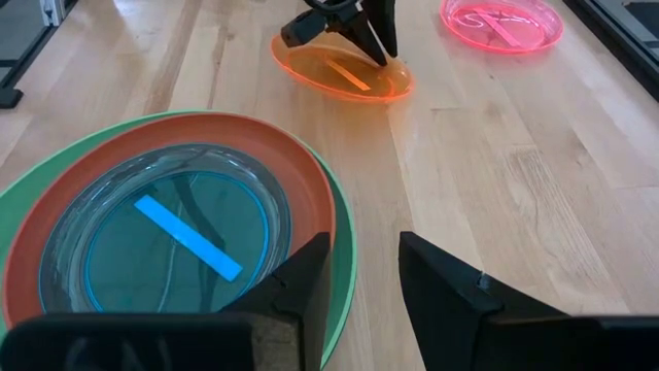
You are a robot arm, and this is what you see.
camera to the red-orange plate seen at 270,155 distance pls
Somewhere near 25.6 centimeters.
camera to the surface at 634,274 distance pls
Somewhere near 25.1 centimeters.
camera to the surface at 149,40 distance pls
Somewhere near 43.2 centimeters.
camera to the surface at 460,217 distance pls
Somewhere near 28.0 centimeters.
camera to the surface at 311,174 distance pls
Somewhere near 24.3 centimeters.
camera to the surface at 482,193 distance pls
Somewhere near 29.4 centimeters.
